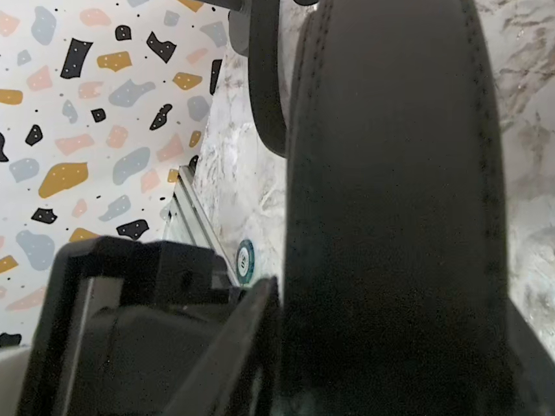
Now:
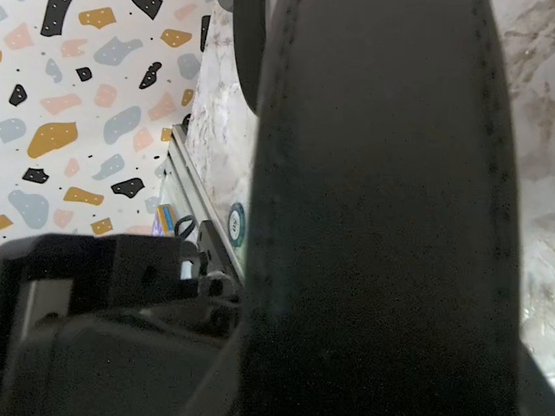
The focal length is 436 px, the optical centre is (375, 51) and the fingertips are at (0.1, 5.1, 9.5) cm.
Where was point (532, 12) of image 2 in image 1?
[523, 52]
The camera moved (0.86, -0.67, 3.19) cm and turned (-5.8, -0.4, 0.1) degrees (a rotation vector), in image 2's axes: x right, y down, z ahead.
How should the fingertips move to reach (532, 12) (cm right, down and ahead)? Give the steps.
Same point in image 1: (523, 52)
Lens distortion: small
Without the rotation = (523, 52) rotated by (5.8, 0.4, -0.1) degrees = (527, 7)
Parallax in x = 527 - 532 = -5 px, too small to triangulate
Depth by eye ≈ 21.1 cm
Right of the camera = (x - centre x) × depth / focal length = (532 - 375) × 21.1 / 436 = 7.6 cm
Down from the camera = (y - centre y) × depth / focal length = (12 - 51) × 21.1 / 436 = -1.9 cm
Offset = (right, down, depth) - fingertips = (7.6, -1.9, 21.1) - (0.1, 5.1, 9.5) = (7.5, -7.0, 11.6) cm
If I closed now, would that point be between the fingertips? no
